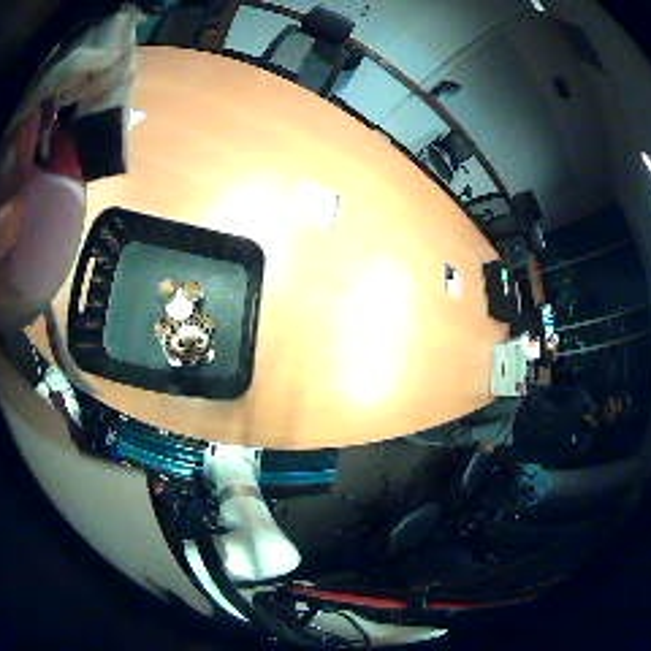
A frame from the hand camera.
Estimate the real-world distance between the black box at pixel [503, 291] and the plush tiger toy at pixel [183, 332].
Measured point to point, the black box at pixel [503, 291] and the plush tiger toy at pixel [183, 332] are 156.3 cm apart.
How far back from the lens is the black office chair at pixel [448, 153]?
From where the picture was taken, the black office chair at pixel [448, 153] is about 225.8 cm away.
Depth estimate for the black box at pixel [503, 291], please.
Relative to the camera, the black box at pixel [503, 291] sits at a depth of 111.3 cm.
